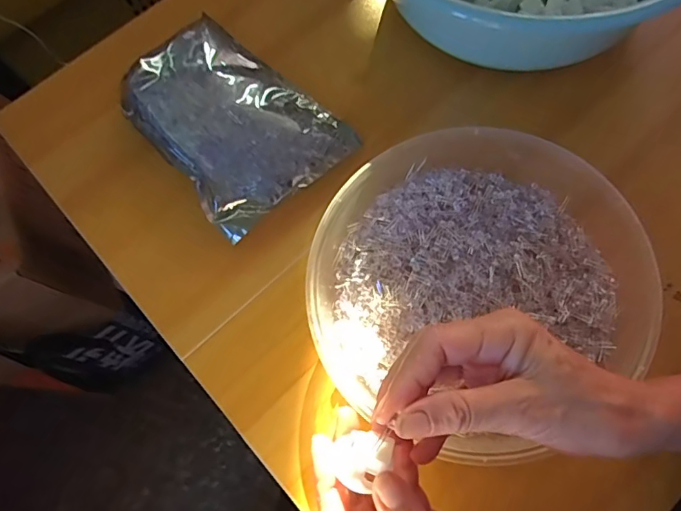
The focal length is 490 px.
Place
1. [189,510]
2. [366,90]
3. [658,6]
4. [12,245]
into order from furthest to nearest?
[189,510]
[12,245]
[366,90]
[658,6]

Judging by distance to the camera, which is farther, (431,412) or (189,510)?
(189,510)

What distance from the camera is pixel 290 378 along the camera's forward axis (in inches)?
14.00

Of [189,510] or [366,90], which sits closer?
[366,90]

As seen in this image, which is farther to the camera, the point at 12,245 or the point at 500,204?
the point at 12,245

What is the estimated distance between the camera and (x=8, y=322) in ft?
1.671

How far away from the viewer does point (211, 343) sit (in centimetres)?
36.8

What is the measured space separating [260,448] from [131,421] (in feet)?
2.172

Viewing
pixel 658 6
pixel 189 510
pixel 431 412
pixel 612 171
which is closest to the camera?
pixel 431 412

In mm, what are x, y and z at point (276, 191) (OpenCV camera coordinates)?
(-49, -49, 388)

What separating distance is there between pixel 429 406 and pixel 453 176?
0.205 m

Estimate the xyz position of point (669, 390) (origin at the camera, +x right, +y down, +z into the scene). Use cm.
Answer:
(16.8, 6.9, 23.5)

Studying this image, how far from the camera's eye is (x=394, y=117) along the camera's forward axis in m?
0.425

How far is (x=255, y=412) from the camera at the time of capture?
1.140ft

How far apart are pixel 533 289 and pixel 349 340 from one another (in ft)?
0.453

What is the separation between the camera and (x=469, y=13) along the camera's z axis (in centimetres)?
32.6

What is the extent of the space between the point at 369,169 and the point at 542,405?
0.663ft

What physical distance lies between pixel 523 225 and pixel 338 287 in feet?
0.480

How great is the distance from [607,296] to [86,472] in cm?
90.2

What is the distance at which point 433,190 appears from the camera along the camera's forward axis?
0.372m

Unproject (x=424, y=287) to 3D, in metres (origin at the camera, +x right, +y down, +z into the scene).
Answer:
(0.062, 0.023, 0.351)

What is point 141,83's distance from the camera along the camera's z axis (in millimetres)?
417

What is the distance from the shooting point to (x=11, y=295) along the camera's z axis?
48.2 centimetres
